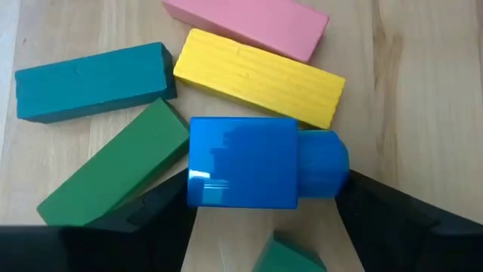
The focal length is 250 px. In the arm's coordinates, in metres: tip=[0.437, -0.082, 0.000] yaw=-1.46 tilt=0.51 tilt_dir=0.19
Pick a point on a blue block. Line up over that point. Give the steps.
Blue block: pixel (244, 157)
Where the gripper would land: (266, 180)
Gap right in the picture ≈ -0.009 m
Gap up in the picture ≈ 0.008 m
Picture right, in the arm's axes = (cos(yaw), sin(yaw)) = (cos(-1.46), sin(-1.46)) = (0.111, -0.994)
Picture up, in the arm's axes = (-sin(yaw), cos(yaw)) = (0.994, 0.111)
Move = gap right × picture right + gap up × picture up = -0.009 × (0.111, -0.994) + 0.008 × (0.994, 0.111) = (0.007, 0.010) m
New position = tip + move = (0.437, -0.082) + (0.007, 0.010) = (0.444, -0.072) m
Length of the move = √(0.007² + 0.010²) = 0.012 m
Lined up before moving (within 0.02 m)? 0.012 < 0.02, so yes
